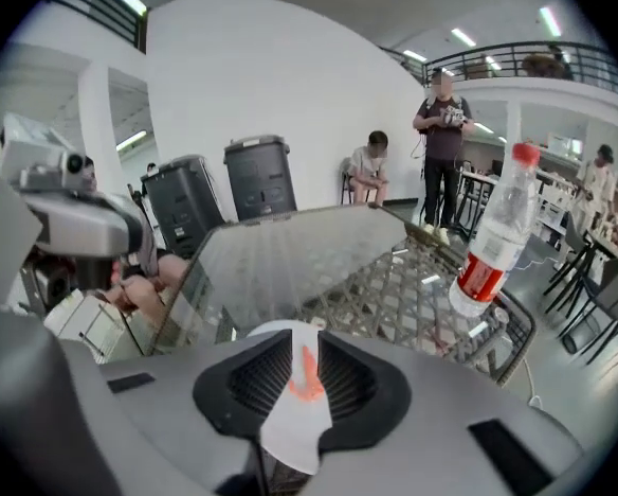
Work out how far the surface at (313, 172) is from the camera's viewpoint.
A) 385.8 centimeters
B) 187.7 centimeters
B

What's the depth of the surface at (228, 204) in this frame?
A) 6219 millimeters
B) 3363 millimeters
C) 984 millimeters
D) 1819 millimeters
D

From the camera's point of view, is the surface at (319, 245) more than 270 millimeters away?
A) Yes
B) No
A

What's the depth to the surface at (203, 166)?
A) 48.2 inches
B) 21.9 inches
A

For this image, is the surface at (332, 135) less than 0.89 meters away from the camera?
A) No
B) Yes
A

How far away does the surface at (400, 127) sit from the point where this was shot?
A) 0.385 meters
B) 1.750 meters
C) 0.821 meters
B

